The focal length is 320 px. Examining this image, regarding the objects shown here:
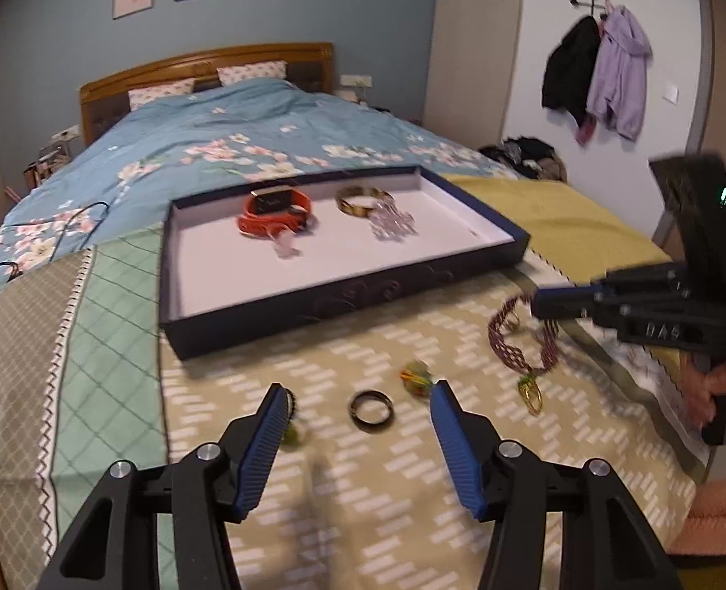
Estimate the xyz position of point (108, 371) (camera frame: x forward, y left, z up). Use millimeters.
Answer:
(150, 160, -46)

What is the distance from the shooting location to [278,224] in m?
0.266

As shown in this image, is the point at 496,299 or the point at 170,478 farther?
the point at 496,299

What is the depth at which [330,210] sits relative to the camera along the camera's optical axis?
32.1cm

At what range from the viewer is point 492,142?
187.3cm

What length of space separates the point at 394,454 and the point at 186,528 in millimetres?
110

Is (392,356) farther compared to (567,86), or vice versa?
(567,86)

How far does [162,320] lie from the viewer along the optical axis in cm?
15.3

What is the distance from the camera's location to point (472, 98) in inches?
74.24

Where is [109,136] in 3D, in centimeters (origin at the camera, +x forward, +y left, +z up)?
(104.8, 123.7, 79.5)

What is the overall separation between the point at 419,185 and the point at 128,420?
15.16 inches

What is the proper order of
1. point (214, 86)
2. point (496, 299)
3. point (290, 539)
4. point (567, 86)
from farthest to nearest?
point (214, 86), point (567, 86), point (496, 299), point (290, 539)

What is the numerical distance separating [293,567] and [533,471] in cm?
10.0

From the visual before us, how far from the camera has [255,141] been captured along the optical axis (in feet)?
2.660

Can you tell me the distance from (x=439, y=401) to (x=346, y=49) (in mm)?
2554

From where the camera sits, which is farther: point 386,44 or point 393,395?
point 386,44

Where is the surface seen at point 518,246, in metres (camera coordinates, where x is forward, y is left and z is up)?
(0.256, -0.137, 0.043)

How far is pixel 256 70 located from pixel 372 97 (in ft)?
3.263

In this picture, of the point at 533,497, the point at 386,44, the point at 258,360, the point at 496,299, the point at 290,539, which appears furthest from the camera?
the point at 386,44

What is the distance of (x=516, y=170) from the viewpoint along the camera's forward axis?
147.5 centimetres

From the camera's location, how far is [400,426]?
0.151 metres

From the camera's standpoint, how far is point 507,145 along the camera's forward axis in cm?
153.5

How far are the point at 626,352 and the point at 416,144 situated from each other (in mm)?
952
